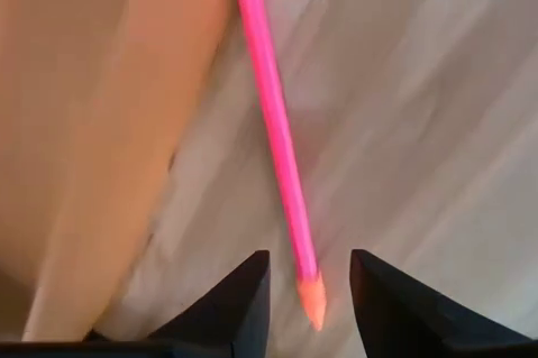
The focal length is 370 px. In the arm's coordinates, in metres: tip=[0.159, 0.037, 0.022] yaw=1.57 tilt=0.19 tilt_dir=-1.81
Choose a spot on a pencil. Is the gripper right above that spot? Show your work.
Pencil: pixel (282, 168)
Where the gripper would land: (325, 221)
Error right in the picture ≈ -0.016 m
Error up in the picture ≈ 0.022 m
Picture right, in the arm's axes = (cos(yaw), sin(yaw)) = (cos(1.57), sin(1.57)) = (0.001, 1.000)
Picture up, in the arm's axes = (-sin(yaw), cos(yaw)) = (-1.000, 0.001)
Move = error right × picture right + error up × picture up = -0.016 × (0.001, 1.000) + 0.022 × (-1.000, 0.001) = (-0.022, -0.016) m
New position = tip + move = (0.159, 0.037) + (-0.022, -0.016) = (0.137, 0.021) m
Length of the move = √((-0.022)² + (-0.016)²) = 0.027 m
Lined up (within 0.02 m)? 0.027 ≥ 0.02, so no
